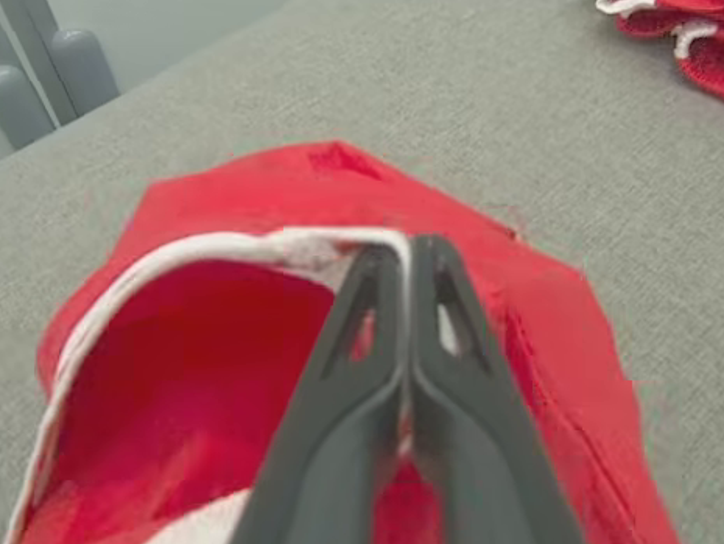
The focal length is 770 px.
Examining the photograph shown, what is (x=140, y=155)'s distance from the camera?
0.377 m

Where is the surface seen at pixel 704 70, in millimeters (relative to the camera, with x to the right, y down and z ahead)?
(166, -97, 358)

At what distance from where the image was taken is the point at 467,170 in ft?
1.111

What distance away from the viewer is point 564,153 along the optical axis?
34.0 centimetres

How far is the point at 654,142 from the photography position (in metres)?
0.342

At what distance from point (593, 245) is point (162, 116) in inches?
9.13

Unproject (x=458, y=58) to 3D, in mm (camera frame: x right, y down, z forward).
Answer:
(51, -112, 391)

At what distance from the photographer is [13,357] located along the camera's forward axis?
299 mm

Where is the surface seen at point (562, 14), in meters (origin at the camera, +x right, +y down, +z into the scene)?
(0.111, -0.142, 0.410)

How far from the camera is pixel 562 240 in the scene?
0.309 meters

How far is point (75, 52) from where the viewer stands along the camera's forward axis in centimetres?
68.6

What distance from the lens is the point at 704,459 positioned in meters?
0.253

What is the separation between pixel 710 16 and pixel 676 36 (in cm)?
4.4

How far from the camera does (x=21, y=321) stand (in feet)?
1.020

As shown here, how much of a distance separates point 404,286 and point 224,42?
399 mm

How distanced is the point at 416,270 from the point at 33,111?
2.236ft
